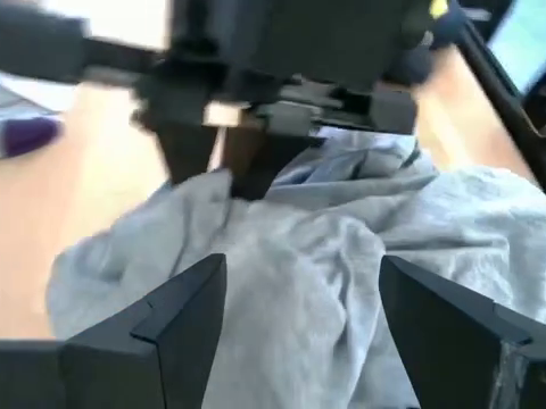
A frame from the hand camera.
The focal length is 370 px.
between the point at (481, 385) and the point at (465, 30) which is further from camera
the point at (465, 30)
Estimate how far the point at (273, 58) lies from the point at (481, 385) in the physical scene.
9.5 cm
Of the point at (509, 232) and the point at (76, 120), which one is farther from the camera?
the point at (76, 120)
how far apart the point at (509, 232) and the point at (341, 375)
11.6 cm
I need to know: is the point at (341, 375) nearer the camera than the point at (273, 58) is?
no
